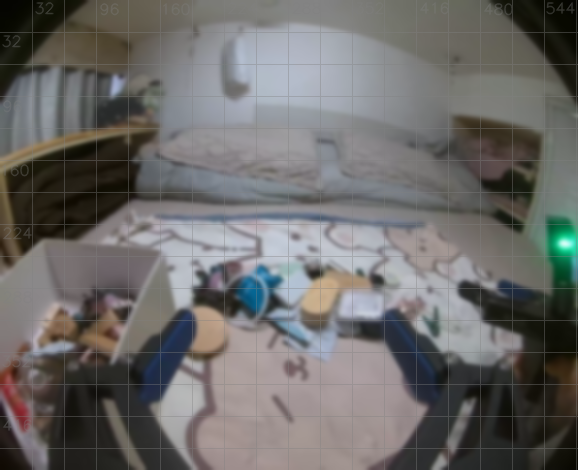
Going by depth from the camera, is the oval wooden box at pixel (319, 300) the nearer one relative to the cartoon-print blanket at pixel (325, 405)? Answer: no
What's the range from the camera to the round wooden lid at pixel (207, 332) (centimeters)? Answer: 26.1 cm
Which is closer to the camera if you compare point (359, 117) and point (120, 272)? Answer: point (120, 272)
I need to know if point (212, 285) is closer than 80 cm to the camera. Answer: yes
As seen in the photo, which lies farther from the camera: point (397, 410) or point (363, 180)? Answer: point (363, 180)
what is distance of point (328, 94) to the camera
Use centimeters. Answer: 101.9 cm
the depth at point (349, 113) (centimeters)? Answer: 108.5 cm
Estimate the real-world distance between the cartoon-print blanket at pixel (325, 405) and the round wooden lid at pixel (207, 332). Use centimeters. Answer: 17.0 cm
